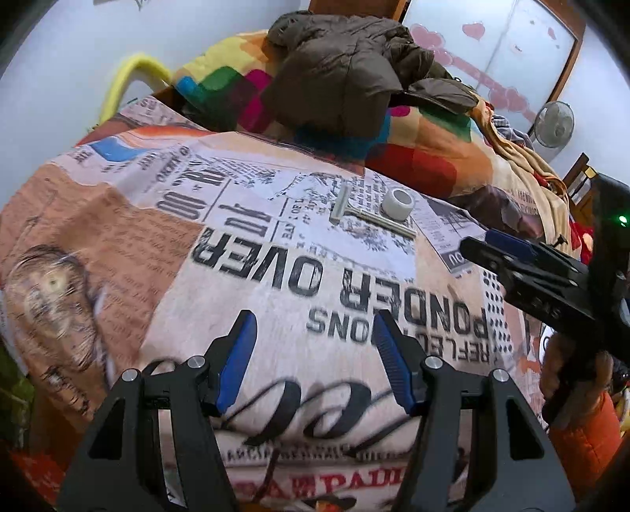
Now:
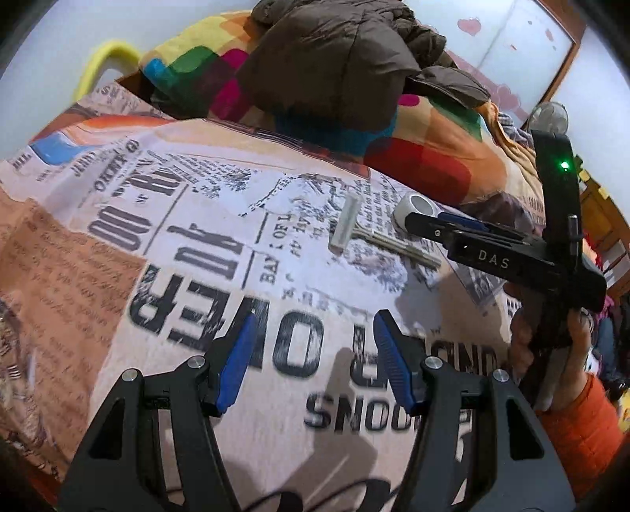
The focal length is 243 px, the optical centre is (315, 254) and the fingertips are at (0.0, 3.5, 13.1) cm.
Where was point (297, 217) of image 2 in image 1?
[308, 200]
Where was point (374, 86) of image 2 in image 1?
[365, 105]
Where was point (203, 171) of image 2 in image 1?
[241, 170]
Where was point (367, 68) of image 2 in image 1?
[359, 91]
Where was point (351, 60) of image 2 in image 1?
[347, 85]
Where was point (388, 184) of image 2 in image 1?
[379, 180]
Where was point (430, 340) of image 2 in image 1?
[404, 286]
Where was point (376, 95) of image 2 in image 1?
[366, 112]
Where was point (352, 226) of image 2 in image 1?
[344, 206]
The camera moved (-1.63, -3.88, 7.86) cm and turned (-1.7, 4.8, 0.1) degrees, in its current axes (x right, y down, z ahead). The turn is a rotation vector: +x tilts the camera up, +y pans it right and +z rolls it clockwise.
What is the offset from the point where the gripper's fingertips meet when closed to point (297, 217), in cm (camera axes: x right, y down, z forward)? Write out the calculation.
Same point in image 1: (308, 200)
Lens distortion: small
Without the rotation = (308, 200) rotated by (1.7, -4.8, -0.1) degrees = (287, 192)
Parallax in y = 192 − 217 = -25 px
Pixels from centre = 192 − 254 = -62 px
Depth = (focal length × move down − pixels from centre × move ahead) / parallax = (243 × (-3.88) − (-62) × 7.86) / (-25) = (-942.84 − (-487.32)) / (-25) = -455.52 / (-25) = 18.2 cm
Right of the camera = (x − centre x) × depth / focal length = (297 − 315) × 18.2 / 243 = -1.3 cm
Down from the camera = (y − centre y) × depth / focal length = (217 − 254) × 18.2 / 243 = -2.8 cm
Offset = (right, down, depth) − fingertips = (-1.3, -2.8, 18.2) − (0.0, 3.5, 13.1) = (-1.3, -6.3, 5.1) cm
Between the fingers? no
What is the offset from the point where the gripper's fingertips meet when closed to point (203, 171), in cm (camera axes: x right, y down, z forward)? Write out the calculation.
Same point in image 1: (241, 170)
Lens distortion: too large to triangulate
Depth ≈ 18.7 cm
Right of the camera ≈ -9.8 cm
Down from the camera ≈ -7.2 cm
Offset = (right, down, depth) − fingertips = (-9.8, -7.2, 18.7) − (0.0, 3.5, 13.1) = (-9.8, -10.7, 5.6) cm
Between the fingers? no
